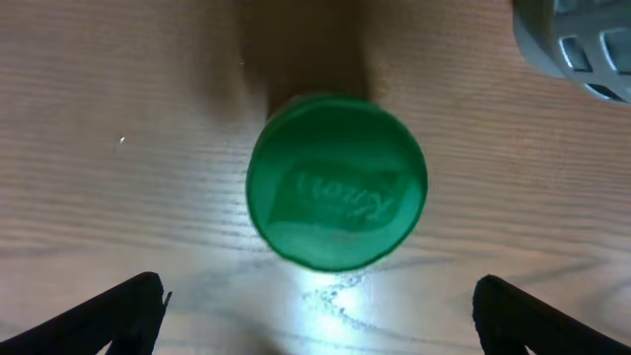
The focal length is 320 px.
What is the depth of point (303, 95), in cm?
18.4
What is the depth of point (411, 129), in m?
0.20
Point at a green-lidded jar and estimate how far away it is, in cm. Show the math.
Position in the image: (336, 185)
Edges: (252, 156), (420, 212)
Size in the image = √((420 - 252)² + (212 - 156)²) = 177 px
Actual size ≈ 6.4 cm
Depth = focal length × actual size / size in the image = 320 × 6.4 / 177 = 11.6 cm
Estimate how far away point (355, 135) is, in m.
0.11
